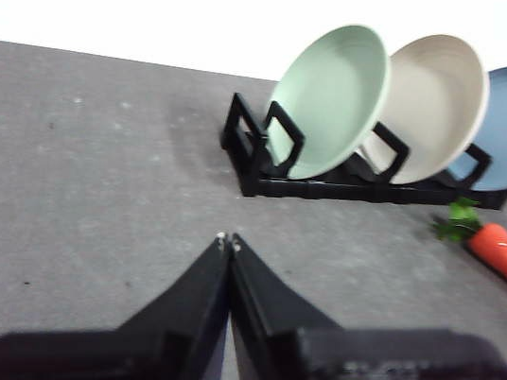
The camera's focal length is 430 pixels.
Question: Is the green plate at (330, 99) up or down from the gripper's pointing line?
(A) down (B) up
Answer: A

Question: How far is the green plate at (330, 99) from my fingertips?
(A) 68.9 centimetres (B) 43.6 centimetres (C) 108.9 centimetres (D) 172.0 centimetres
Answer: B

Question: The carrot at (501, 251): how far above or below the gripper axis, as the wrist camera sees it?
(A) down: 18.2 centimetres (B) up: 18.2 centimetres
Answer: A

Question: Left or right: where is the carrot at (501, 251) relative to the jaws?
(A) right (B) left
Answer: A

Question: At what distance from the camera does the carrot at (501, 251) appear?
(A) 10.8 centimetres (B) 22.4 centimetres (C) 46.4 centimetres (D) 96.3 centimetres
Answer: C

